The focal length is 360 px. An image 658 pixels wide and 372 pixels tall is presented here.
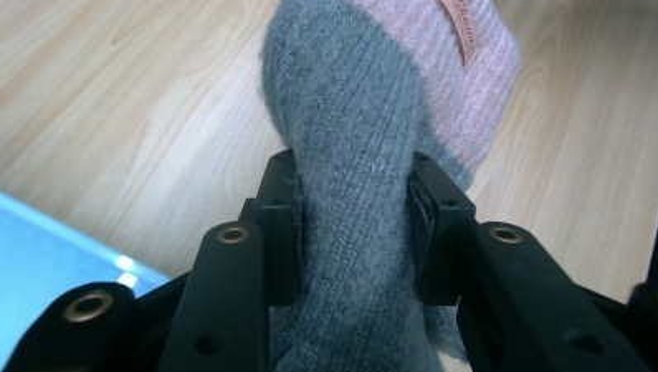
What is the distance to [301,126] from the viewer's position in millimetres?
93

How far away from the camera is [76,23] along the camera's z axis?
0.272 m

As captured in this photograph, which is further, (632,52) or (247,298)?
(632,52)

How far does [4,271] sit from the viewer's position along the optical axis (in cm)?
21.3

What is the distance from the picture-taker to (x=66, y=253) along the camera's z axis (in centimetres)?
21.9

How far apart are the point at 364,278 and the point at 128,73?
0.259 metres

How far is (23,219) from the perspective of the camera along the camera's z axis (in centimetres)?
22.3

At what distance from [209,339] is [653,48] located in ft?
1.365

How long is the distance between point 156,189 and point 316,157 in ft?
0.601

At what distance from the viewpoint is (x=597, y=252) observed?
0.249 meters

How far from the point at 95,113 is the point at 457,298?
0.876 feet

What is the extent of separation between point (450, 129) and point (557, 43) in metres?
0.255

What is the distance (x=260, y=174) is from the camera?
0.801 feet

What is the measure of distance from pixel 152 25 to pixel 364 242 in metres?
0.278

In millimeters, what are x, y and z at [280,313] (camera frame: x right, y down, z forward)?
(-12, 30, 86)

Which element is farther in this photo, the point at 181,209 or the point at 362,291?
the point at 181,209

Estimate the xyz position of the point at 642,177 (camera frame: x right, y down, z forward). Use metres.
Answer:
(0.234, -0.006, 0.270)

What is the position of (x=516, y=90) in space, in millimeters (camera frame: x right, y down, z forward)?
(148, -76, 284)

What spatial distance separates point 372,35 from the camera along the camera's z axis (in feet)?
0.307

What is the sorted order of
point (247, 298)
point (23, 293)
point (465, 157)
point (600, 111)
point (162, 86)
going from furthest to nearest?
point (600, 111)
point (162, 86)
point (23, 293)
point (465, 157)
point (247, 298)

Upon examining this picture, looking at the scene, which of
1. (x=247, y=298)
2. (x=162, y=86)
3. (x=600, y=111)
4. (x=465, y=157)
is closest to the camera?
(x=247, y=298)

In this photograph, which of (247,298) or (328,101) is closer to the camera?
(247,298)

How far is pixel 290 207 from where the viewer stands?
0.078 meters
